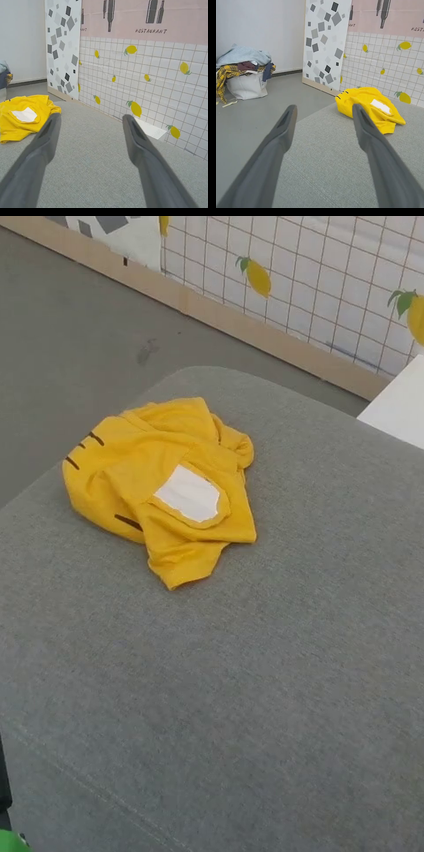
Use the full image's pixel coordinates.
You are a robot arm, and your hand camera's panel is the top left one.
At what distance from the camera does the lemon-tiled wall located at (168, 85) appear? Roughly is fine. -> Somewhere near 0.88 m.
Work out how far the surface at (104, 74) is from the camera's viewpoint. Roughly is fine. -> I'd estimate 1.14 m.
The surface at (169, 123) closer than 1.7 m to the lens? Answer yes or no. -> Yes
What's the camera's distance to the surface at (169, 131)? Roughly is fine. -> It's about 0.94 m away.
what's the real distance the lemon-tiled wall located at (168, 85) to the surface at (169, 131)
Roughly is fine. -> roughly 0.26 m
